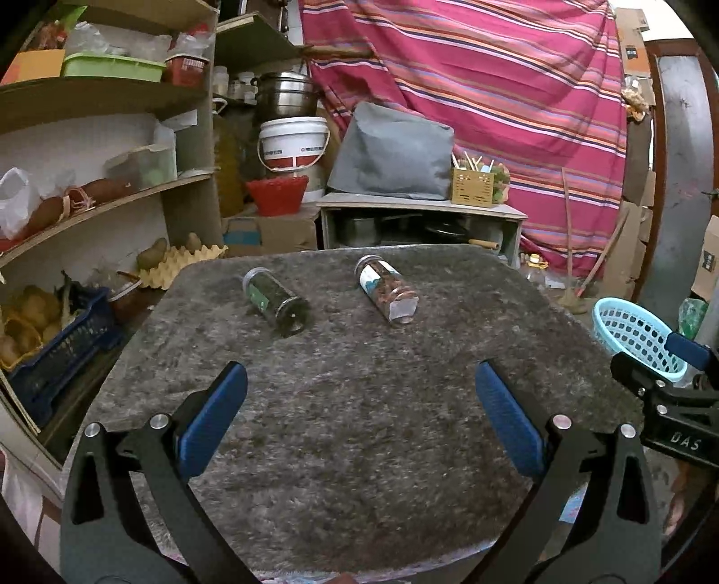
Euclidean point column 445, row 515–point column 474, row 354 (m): 0.206
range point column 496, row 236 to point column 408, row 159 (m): 0.443
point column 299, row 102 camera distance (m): 0.953
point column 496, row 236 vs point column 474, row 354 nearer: point column 474, row 354
